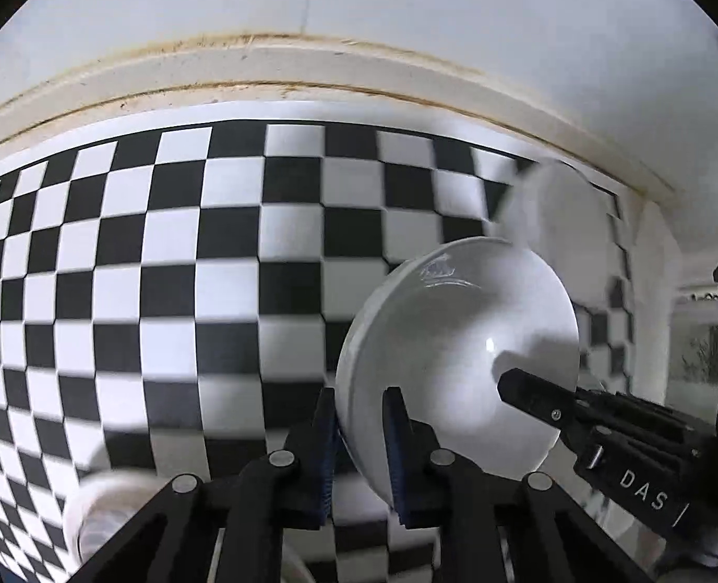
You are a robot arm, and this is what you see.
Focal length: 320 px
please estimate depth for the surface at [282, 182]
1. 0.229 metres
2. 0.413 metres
1
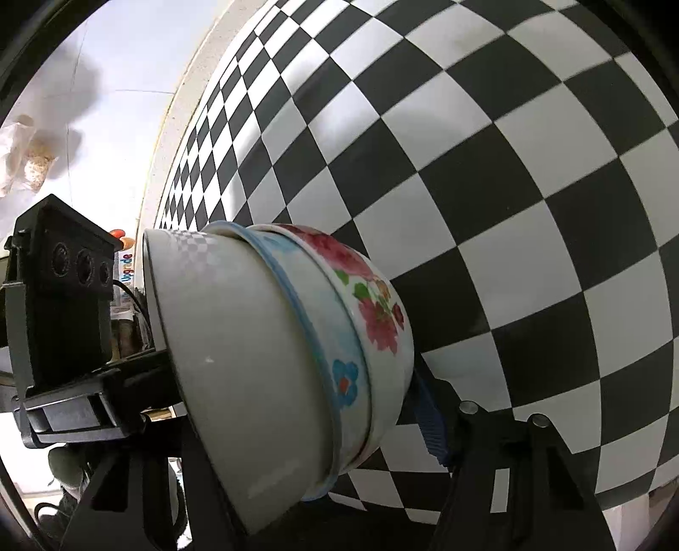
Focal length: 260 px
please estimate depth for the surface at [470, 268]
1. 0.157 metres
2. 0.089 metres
2
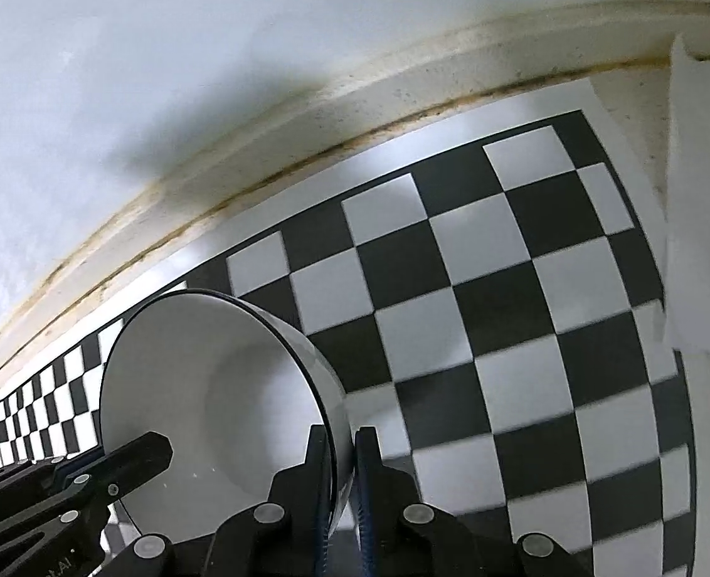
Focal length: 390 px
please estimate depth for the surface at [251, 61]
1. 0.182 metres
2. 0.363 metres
1
